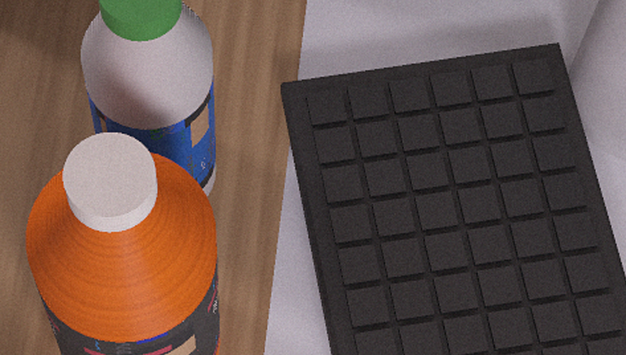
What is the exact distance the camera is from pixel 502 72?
2.268ft

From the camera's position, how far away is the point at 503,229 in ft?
2.167

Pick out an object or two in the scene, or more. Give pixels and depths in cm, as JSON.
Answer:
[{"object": "bottle", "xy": [151, 65], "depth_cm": 55.4}]

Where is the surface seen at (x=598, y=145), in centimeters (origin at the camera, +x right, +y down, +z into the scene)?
(13.0, -1.5, 69.6)

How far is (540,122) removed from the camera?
682 millimetres

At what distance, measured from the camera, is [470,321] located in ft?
2.111

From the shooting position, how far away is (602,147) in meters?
0.695

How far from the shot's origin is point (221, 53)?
708 mm

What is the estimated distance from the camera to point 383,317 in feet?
2.107

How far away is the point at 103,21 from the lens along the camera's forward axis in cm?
54.4

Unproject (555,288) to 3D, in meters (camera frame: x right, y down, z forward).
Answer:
(0.103, 0.047, 0.651)

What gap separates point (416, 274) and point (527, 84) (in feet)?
0.346
